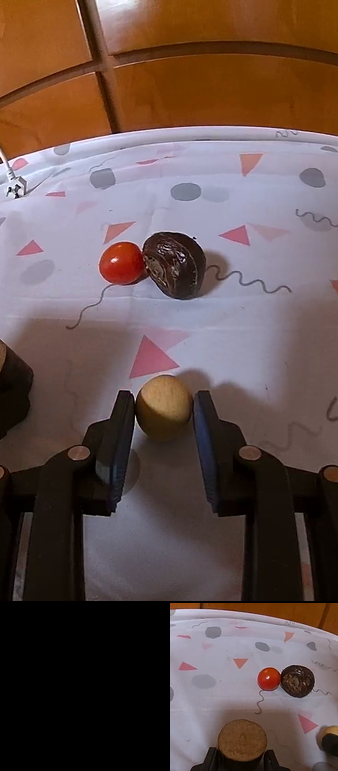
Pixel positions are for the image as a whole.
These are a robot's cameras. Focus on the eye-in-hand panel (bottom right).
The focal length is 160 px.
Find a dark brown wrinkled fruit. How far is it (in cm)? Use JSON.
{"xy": [297, 681], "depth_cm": 18.5}
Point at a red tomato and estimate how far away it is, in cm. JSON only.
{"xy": [269, 678], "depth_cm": 18.7}
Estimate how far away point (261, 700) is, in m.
0.184
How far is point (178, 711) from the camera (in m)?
0.147
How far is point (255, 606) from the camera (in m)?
0.376
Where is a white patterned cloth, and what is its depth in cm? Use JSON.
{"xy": [195, 712], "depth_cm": 15.2}
